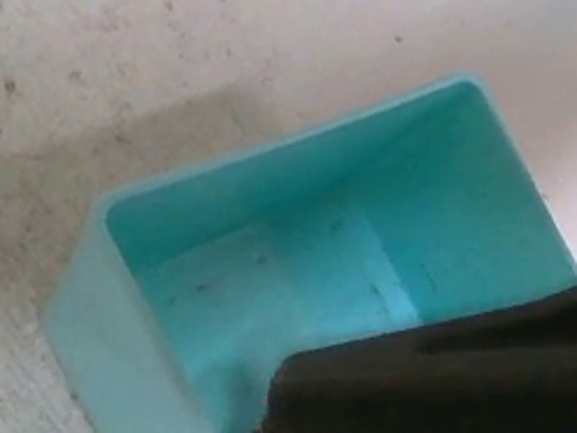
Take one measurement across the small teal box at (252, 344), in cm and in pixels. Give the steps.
Actual size ≈ 15.3 cm
Endpoints: (97, 429), (536, 190)
Apparent size = sqrt((536 - 97)^2 + (429 - 190)^2) = 500 px
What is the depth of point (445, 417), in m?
0.097
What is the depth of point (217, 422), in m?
0.277
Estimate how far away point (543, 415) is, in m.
0.088
